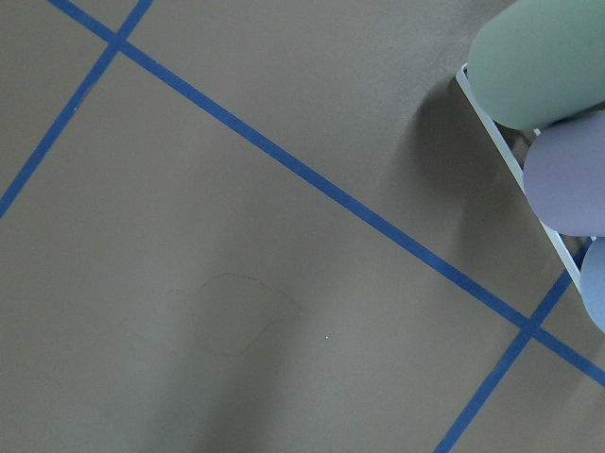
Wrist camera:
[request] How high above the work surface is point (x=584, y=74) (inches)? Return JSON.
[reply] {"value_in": 5.1}
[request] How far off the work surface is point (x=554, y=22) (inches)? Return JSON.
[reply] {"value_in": 5.2}
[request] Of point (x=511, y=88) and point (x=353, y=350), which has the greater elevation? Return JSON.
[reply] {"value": "point (x=511, y=88)"}
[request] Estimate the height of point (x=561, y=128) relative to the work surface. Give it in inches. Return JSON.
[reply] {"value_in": 3.1}
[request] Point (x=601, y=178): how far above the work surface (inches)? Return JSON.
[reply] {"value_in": 4.5}
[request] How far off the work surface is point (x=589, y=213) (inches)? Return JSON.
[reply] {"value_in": 3.9}
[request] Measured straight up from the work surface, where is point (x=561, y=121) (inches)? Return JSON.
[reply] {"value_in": 2.9}
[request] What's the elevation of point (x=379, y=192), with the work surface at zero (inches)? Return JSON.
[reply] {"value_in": 0.0}
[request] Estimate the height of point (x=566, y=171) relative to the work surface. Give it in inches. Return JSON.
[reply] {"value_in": 3.7}
